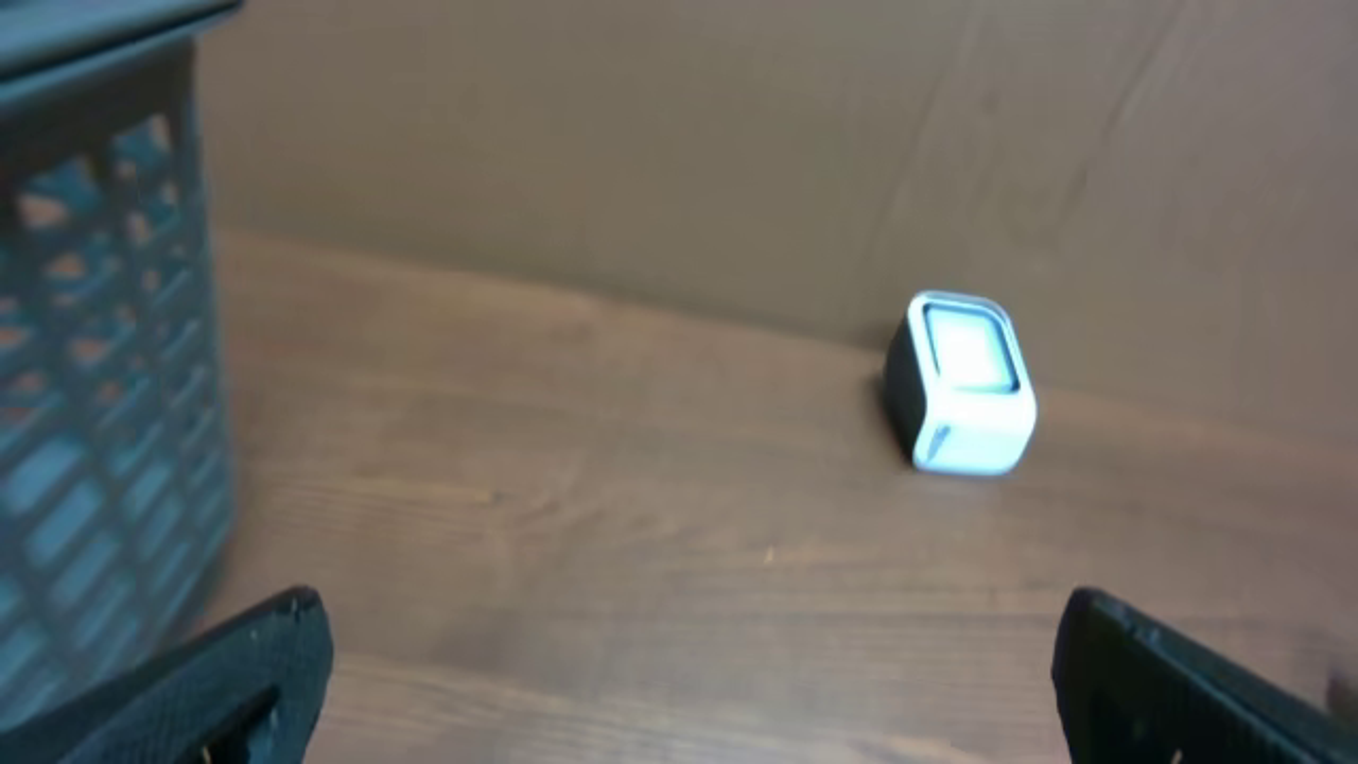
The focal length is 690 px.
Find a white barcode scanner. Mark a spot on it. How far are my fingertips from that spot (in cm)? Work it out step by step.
Where the fingertips would meet: at (674, 628), depth: about 9.5 cm
White barcode scanner: at (960, 395), depth: about 50.3 cm
Ahead = object depth - fingertip depth = 50.3 - 9.5 = 40.8 cm
Right of the fingertips: about 20.5 cm
Down from the fingertips: about -2.6 cm
Distance = sqrt(ahead^2 + right^2 + down^2) = sqrt(40.8^2 + 20.5^2 + (-2.6)^2) = 45.7 cm
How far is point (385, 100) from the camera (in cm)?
56.1
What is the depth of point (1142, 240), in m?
0.582
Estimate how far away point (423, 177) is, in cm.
59.5
